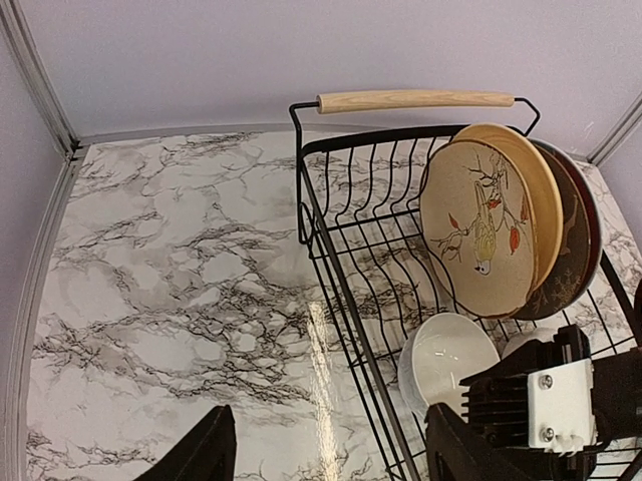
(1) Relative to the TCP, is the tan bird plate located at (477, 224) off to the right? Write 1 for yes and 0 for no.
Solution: 1
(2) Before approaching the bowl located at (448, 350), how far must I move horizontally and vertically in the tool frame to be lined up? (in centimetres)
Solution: Go 12.3 centimetres right and 14.2 centimetres down.
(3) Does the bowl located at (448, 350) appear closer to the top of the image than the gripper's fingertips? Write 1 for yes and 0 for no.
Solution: 1.
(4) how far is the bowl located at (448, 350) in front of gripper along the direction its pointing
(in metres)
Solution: Looks like 0.190 metres.
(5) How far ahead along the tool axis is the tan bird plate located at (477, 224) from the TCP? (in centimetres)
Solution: Around 25.8 centimetres to go.
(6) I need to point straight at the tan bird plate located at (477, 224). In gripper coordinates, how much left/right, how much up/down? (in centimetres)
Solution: It's 16.0 centimetres right and 3.0 centimetres down.
